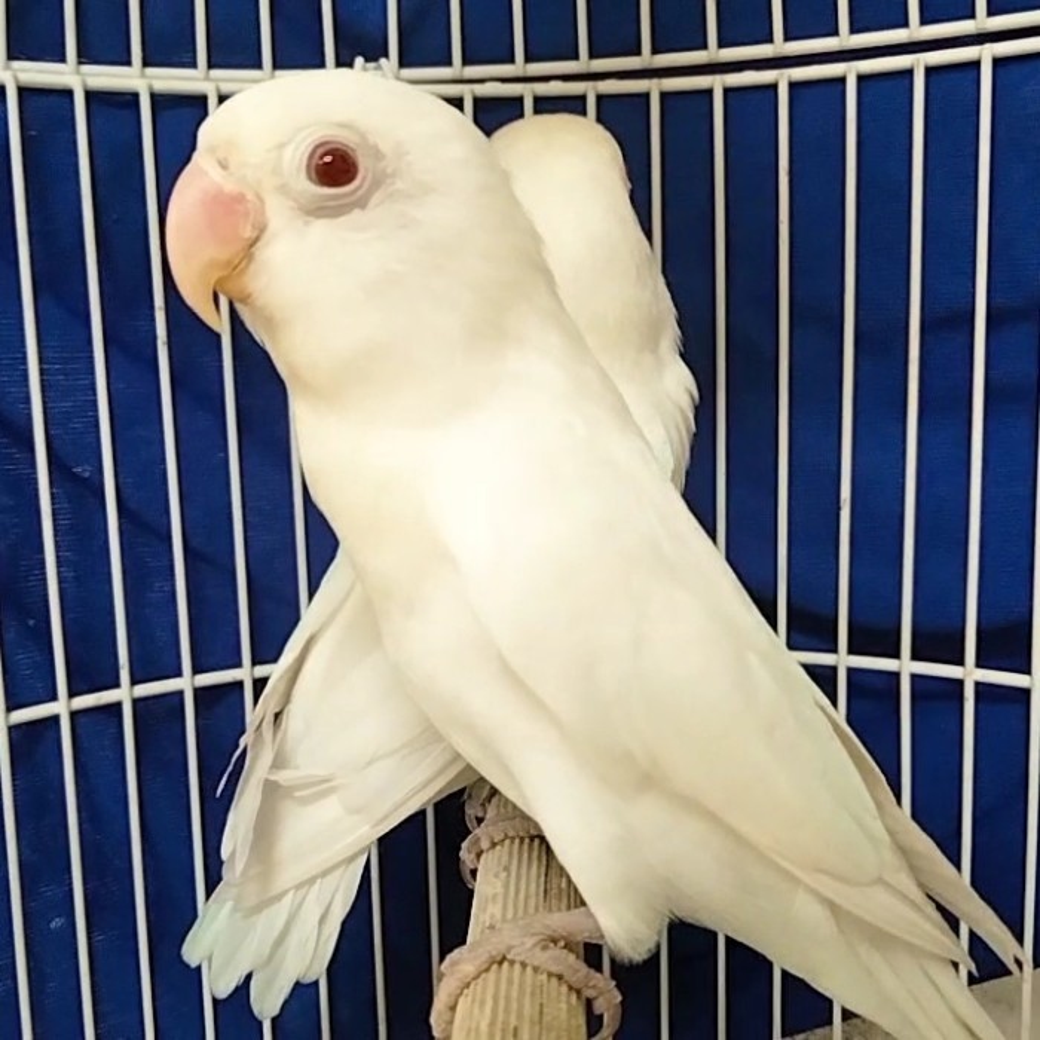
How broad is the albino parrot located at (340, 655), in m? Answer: 0.05 metres
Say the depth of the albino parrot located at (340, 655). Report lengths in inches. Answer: 12 inches
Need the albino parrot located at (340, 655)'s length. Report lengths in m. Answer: 0.14 metres
